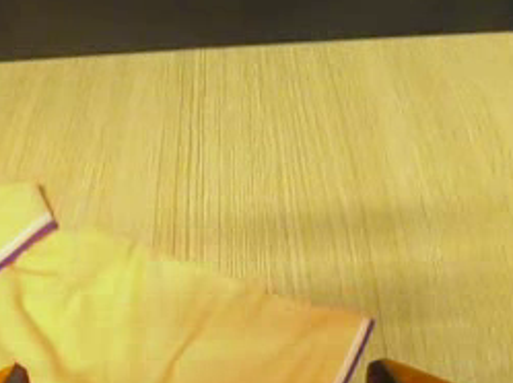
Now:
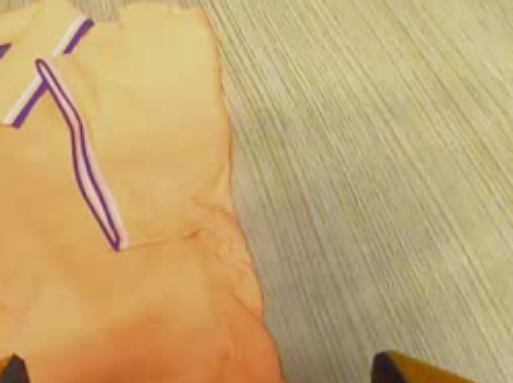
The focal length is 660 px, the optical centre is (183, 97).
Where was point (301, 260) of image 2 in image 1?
out of view
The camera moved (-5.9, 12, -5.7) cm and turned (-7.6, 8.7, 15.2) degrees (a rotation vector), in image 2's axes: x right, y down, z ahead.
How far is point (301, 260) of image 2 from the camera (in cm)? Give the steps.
Same point in image 1: out of view, so can't triangulate
Depth ≈ 30.3 cm
